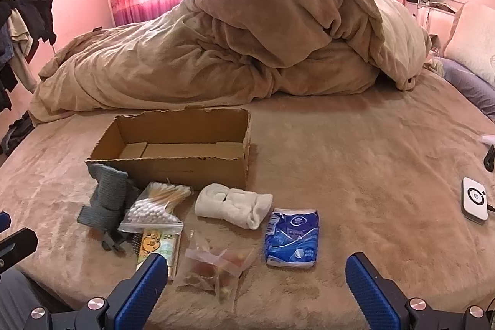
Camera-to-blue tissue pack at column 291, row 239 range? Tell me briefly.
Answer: I'd estimate 26.2cm.
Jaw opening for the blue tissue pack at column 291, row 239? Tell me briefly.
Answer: It's about 6.1cm across.
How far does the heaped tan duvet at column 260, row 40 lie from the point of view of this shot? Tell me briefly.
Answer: Maybe 40.7cm.
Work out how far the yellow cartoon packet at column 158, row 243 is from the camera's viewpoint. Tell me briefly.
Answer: It's about 26.4cm away.
